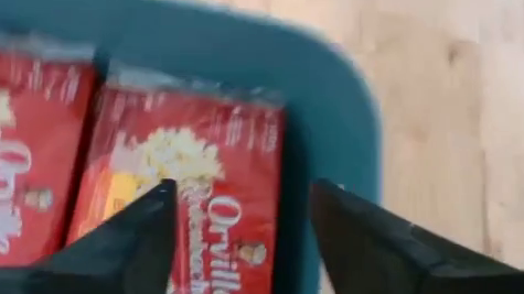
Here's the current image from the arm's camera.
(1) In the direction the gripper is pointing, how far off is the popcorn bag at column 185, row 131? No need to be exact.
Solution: About 9 cm.
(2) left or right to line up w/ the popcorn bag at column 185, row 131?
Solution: It's left for the popcorn bag at column 185, row 131.
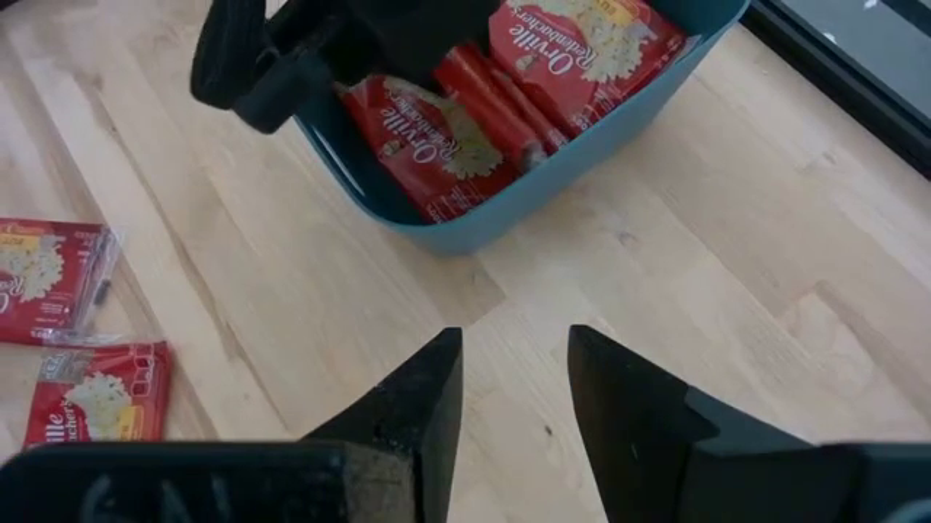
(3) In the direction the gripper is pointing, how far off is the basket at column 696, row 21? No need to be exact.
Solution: About 25 cm.
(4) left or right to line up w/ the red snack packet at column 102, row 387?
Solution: It's left for the red snack packet at column 102, row 387.
